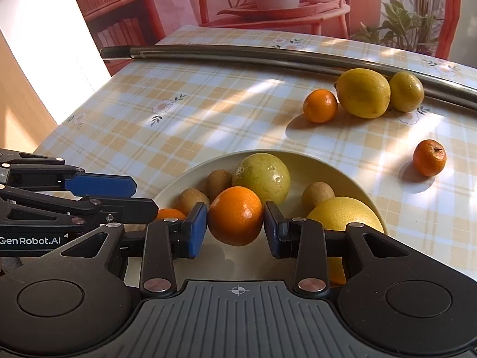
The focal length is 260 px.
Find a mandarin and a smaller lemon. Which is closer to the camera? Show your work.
Mandarin: pixel (236, 211), depth ≈ 13.1 cm
Smaller lemon: pixel (406, 88), depth ≈ 24.3 cm
Depths: 13.1 < 24.3
Closer: mandarin
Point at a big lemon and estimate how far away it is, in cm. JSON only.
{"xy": [363, 91], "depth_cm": 24.5}
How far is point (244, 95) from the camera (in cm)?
34.4
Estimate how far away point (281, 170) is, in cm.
20.0
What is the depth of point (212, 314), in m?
0.048
